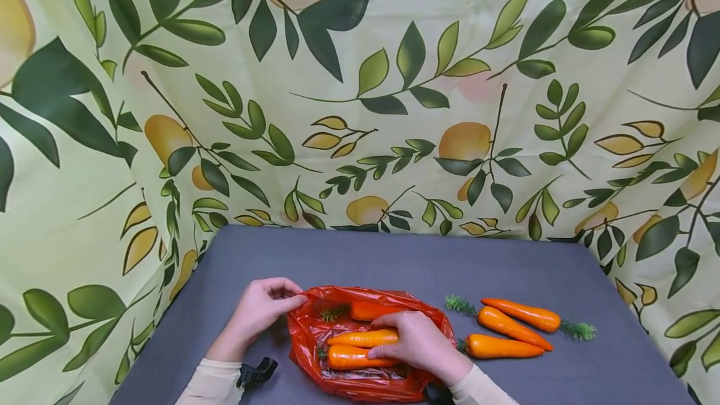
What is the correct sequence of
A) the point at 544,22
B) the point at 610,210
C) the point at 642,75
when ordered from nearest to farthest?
1. the point at 544,22
2. the point at 642,75
3. the point at 610,210

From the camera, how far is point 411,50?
0.47 meters

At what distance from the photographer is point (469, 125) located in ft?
1.87

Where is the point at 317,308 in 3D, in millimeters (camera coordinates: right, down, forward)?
(-86, 239, 618)

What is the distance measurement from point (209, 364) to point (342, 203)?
44.3 centimetres

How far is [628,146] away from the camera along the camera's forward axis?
0.58m

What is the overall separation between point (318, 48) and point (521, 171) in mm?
505

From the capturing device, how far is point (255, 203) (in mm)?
790

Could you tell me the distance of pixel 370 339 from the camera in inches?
22.21

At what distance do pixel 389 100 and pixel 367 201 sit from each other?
29.7 cm

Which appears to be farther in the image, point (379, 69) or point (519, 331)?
point (519, 331)

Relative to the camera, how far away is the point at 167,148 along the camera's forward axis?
608 mm

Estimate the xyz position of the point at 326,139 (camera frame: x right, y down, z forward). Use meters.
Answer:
(-0.067, -0.139, 0.608)

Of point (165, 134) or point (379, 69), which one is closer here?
point (379, 69)

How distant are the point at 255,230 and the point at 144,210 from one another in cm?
44.1

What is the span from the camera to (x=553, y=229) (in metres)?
0.77

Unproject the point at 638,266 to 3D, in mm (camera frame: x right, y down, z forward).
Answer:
(583, 149, 617)

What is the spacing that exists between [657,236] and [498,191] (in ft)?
0.99

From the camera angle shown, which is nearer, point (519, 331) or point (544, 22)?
point (544, 22)

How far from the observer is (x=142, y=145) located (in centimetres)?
48.3

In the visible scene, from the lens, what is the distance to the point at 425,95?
1.761 ft

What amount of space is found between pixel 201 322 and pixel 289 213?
329mm

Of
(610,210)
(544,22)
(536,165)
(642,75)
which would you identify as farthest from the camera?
(610,210)
